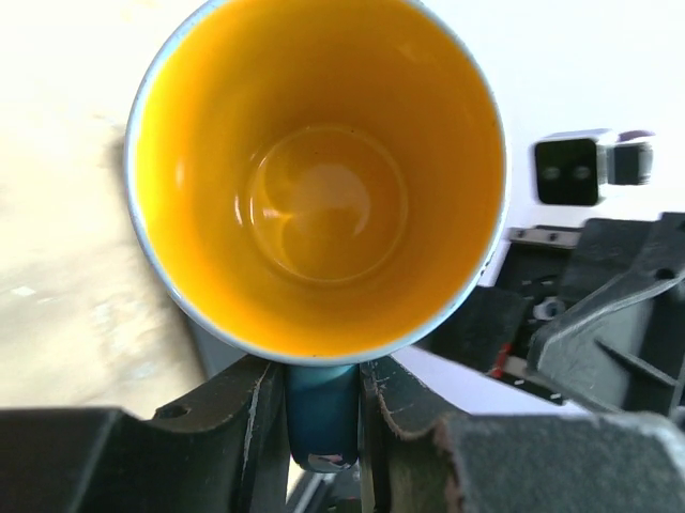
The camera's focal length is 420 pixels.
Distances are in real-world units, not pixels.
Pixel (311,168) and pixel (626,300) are 128mm apart.
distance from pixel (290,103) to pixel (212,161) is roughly 33mm
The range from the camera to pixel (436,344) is 248mm.
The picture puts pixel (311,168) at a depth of 152mm.
